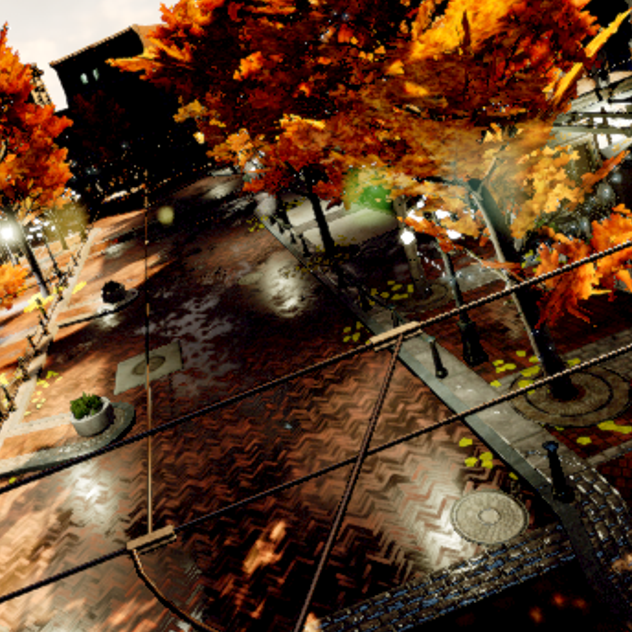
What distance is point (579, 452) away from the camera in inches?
402

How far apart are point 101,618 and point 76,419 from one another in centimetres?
557

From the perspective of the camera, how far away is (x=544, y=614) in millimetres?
8276

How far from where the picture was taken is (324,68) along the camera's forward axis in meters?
8.79

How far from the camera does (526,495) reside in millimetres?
9914

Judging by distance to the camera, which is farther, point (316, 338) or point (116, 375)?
point (116, 375)

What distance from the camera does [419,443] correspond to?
11.5m

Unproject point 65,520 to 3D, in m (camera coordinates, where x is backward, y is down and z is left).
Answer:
(-12.07, 4.09, 5.11)

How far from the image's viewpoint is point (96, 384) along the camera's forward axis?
17.3 m

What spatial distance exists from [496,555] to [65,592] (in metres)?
6.91

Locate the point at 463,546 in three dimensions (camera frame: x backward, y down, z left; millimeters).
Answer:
(-9373, 3073, -1928)

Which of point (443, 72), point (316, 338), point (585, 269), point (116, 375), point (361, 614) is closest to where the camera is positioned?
point (443, 72)

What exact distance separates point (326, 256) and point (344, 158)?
1246 centimetres

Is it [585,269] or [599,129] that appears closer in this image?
[585,269]

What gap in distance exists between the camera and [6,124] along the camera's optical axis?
74.8 ft

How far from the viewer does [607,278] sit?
8.90 m

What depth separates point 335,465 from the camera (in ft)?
10.6

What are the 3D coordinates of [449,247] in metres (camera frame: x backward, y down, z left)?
(-10.97, -1.30, -2.29)

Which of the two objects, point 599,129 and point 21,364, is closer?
point 599,129

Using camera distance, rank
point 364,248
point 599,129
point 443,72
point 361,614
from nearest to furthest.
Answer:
point 443,72, point 361,614, point 599,129, point 364,248

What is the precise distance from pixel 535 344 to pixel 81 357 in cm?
1456

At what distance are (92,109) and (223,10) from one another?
3784 cm

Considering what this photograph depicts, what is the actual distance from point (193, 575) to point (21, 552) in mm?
4075
